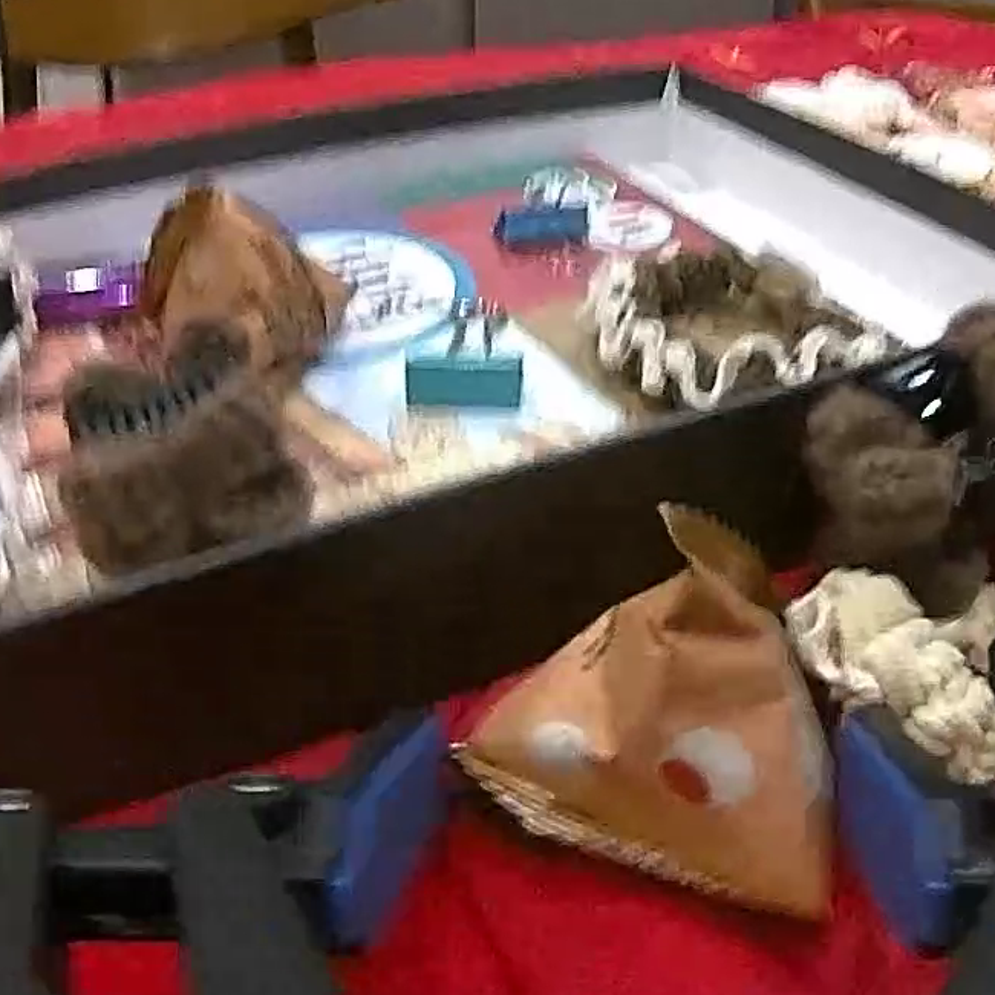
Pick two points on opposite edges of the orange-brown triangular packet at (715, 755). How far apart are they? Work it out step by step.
Real span ≈ 4.5 cm
Opposite edges: (577, 634), (835, 862)
Span in the image = √((835 - 577)² + (862 - 634)²) = 344 px
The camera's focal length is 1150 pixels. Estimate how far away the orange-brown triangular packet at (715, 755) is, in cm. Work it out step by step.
Distance = focal length × real span / span in the image = 1150 × 4.5 / 344 = 15.0 cm
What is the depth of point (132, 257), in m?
0.316
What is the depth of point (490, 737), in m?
0.149
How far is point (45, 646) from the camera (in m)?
0.138
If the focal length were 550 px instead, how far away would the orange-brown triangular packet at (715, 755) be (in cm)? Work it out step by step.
Distance = focal length × real span / span in the image = 550 × 4.5 / 344 = 7.2 cm
